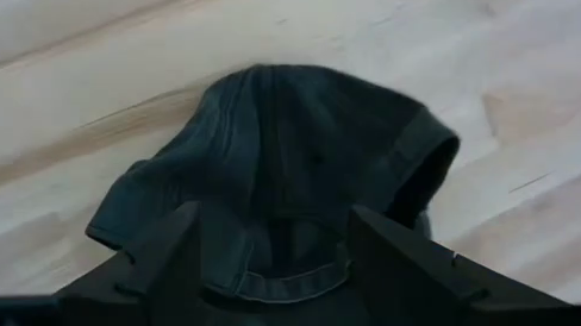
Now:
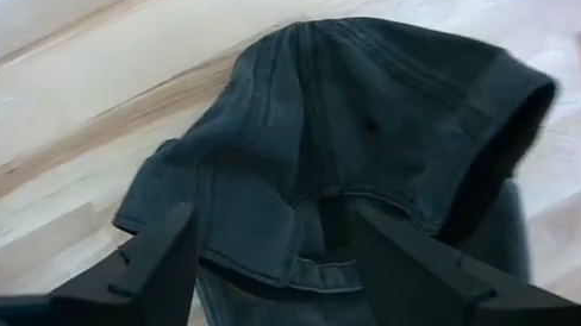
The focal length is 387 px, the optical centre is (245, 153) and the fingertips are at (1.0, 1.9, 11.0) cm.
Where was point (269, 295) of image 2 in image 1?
[221, 304]
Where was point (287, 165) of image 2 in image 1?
[243, 189]
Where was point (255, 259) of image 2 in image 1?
[210, 271]
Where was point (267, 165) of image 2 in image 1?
[226, 188]
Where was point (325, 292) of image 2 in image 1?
[270, 302]
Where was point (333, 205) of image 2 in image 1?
[281, 225]
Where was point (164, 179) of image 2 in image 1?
[135, 195]
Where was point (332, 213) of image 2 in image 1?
[279, 233]
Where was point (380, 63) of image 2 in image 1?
[329, 107]
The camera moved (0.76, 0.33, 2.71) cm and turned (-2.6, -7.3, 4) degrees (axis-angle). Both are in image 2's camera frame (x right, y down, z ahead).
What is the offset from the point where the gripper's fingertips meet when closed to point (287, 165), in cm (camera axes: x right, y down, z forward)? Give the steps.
Match in image 1: (243, 189)
Lens distortion: small
Corrected for the turn = (243, 189) rotated by (2.6, 7.3, -4) degrees = (294, 170)
Disparity in x = 294 − 287 = 7 px, too small to triangulate
Depth by eye ≈ 20.0 cm
Right of the camera = (x − centre x) × depth / focal length = (287 − 245) × 20.0 / 387 = 2.2 cm
Down from the camera = (y − centre y) × depth / focal length = (165 − 153) × 20.0 / 387 = 0.6 cm
Offset = (right, down, depth) − fingertips = (2.2, 0.6, 20.0) − (1.0, 1.9, 11.0) = (1.2, -1.3, 9.0) cm
Between the fingers? no
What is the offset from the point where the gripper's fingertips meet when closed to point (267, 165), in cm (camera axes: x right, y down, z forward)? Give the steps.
Match in image 1: (226, 188)
Lens distortion: small, but the parallax is too slight for a reliable depth
Depth by eye ≈ 19.0 cm
Right of the camera = (x − centre x) × depth / focal length = (267 − 245) × 19.0 / 387 = 1.1 cm
Down from the camera = (y − centre y) × depth / focal length = (165 − 153) × 19.0 / 387 = 0.6 cm
Offset = (right, down, depth) − fingertips = (1.1, 0.6, 19.0) − (1.0, 1.9, 11.0) = (0.1, -1.3, 8.0) cm
Between the fingers? no
